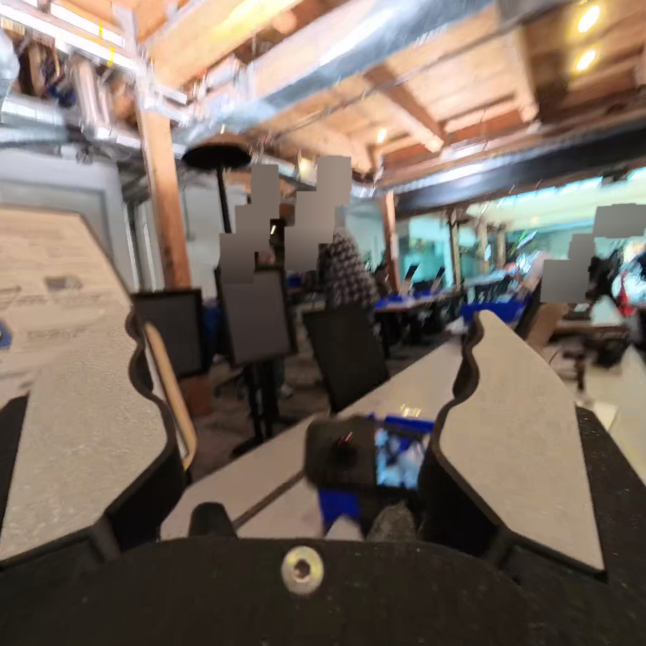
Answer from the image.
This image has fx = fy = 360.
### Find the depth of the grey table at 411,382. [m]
about 1.36 m

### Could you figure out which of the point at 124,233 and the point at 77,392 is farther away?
the point at 124,233

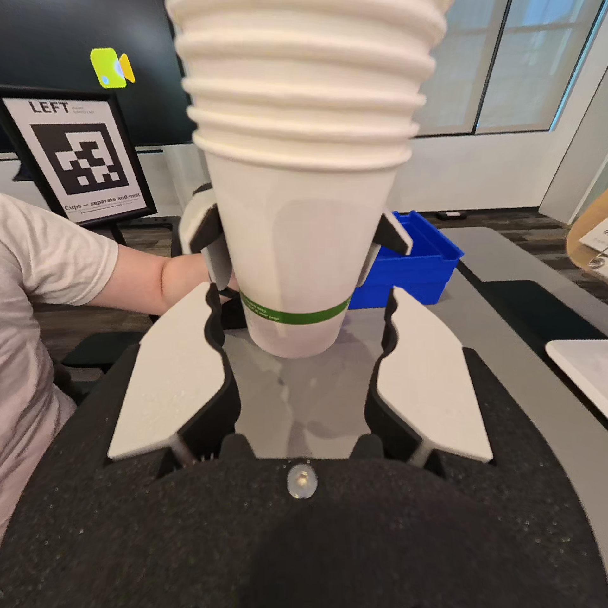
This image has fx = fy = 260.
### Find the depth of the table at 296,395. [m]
about 0.32 m

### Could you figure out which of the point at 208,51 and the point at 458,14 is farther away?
the point at 458,14

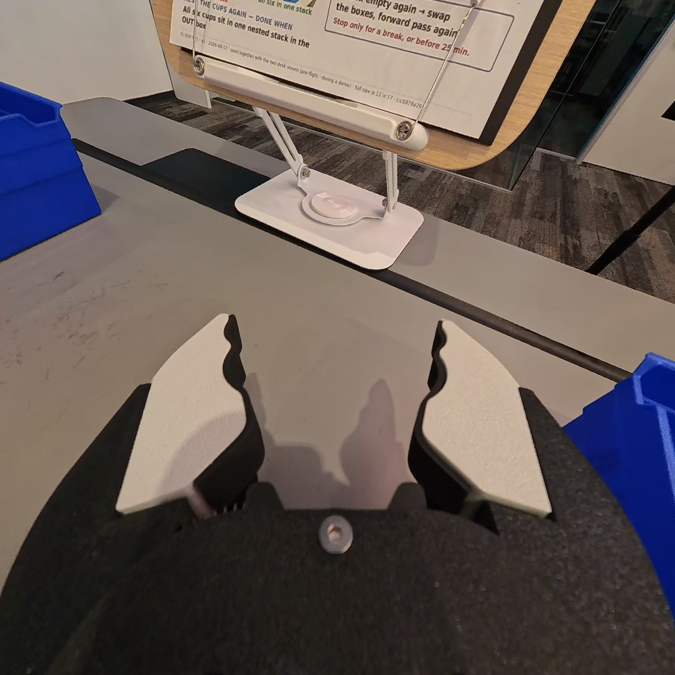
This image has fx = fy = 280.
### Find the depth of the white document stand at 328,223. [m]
about 0.36 m

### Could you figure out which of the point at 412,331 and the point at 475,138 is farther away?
the point at 412,331

